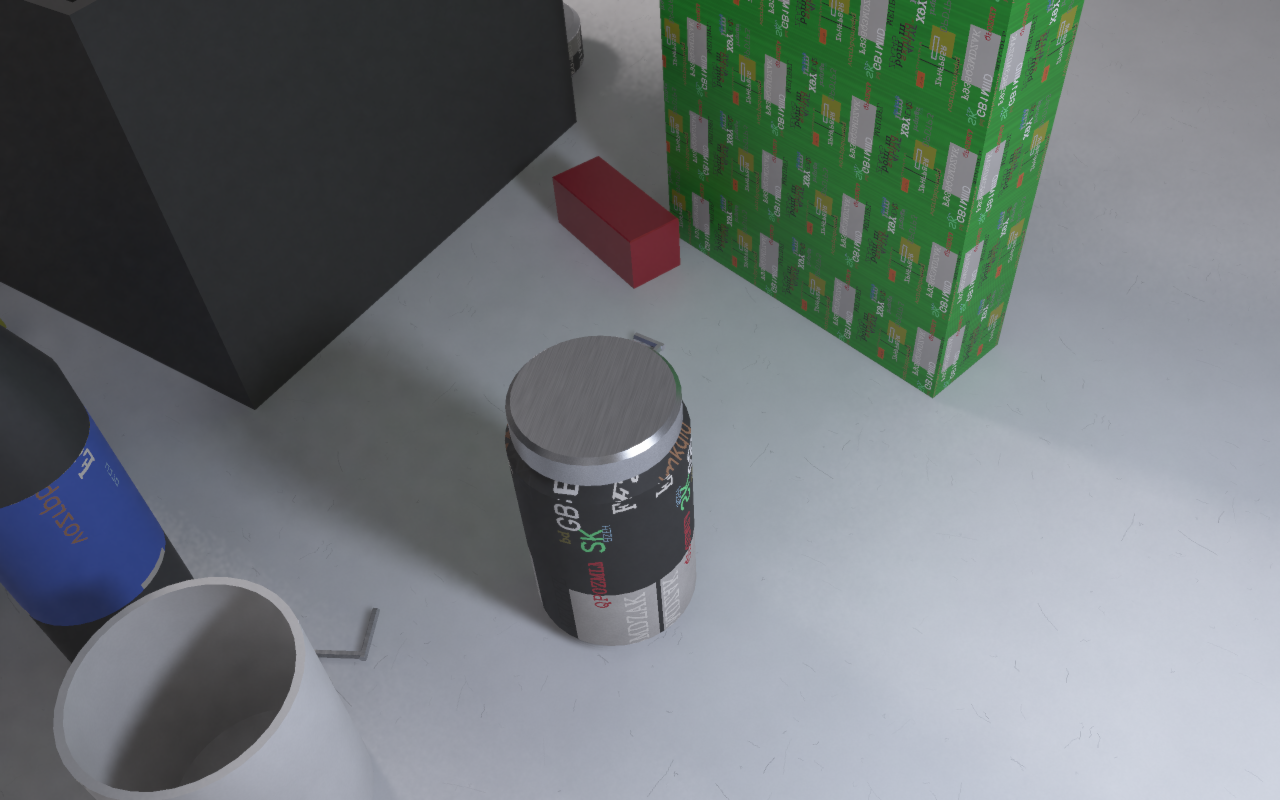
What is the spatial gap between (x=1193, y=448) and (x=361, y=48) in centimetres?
44.7

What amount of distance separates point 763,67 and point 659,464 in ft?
0.73

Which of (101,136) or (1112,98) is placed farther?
(1112,98)

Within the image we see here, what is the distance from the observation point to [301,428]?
1.835ft

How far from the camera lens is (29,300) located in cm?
64.2

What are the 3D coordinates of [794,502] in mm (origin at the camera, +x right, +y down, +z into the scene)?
(72, 48, 509)

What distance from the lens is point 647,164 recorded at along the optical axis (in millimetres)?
698

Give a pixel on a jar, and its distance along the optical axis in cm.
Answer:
(604, 487), 38.5 cm

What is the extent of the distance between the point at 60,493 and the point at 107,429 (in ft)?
0.61

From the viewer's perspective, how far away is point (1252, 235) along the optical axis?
2.026 feet

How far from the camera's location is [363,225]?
0.59 metres

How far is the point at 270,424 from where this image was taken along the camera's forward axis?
22.15 inches

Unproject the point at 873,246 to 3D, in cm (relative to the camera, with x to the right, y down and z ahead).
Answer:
(11.1, -7.3, 52.0)

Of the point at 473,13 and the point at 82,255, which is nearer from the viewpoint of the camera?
the point at 82,255

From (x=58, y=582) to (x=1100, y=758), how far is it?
404mm

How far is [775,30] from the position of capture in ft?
1.61

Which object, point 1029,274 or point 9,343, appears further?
point 1029,274

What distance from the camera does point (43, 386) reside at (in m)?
0.38
